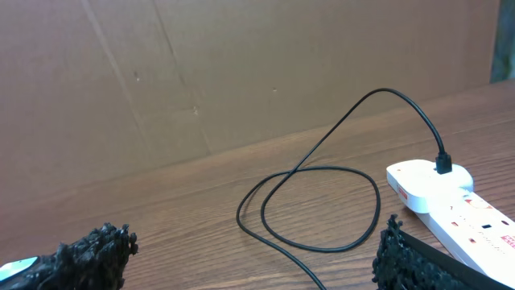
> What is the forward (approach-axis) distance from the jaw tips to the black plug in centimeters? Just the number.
21
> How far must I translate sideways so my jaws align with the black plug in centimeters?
right by 23
